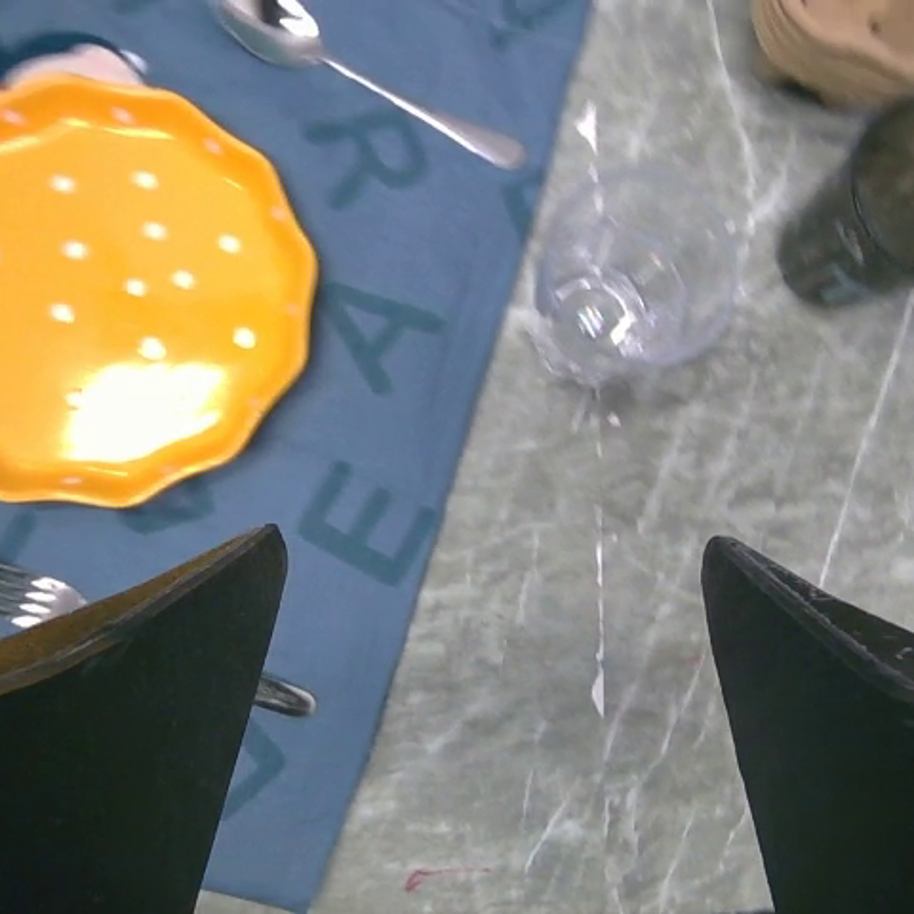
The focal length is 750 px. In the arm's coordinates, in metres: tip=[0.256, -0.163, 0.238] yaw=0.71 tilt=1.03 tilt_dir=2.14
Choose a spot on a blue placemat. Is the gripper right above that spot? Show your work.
Blue placemat: pixel (391, 343)
Spot straight below the gripper: (413, 555)
Error right in the image ~ -0.014 m
Error up in the image ~ 0.105 m
Image right, in the arm's axes = (cos(yaw), sin(yaw)) = (cos(0.71), sin(0.71)) = (0.758, 0.652)
Image up, in the arm's axes = (-sin(yaw), cos(yaw)) = (-0.652, 0.758)
Move = error right * image right + error up * image up = -0.014 * (0.758, 0.652) + 0.105 * (-0.652, 0.758) = (-0.079, 0.070) m
Target = tip + move = (0.256, -0.163) + (-0.079, 0.070) = (0.177, -0.093) m
Length of the move = sqrt((-0.079)**2 + 0.070**2) = 0.106 m
Lined up (within 0.02 m)? 0.106 >= 0.02, so no
